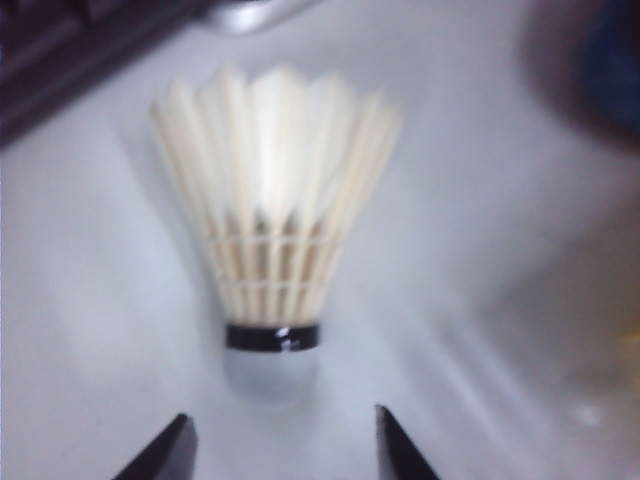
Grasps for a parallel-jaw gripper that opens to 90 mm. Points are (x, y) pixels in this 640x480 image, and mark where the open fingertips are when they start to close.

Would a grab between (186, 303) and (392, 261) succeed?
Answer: Yes

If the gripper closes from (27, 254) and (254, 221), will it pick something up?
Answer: No

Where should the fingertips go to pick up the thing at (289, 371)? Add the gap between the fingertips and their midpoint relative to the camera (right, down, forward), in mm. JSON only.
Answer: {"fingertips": [[133, 159], [372, 282]], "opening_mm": 81, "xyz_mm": [-24, -7, 128]}

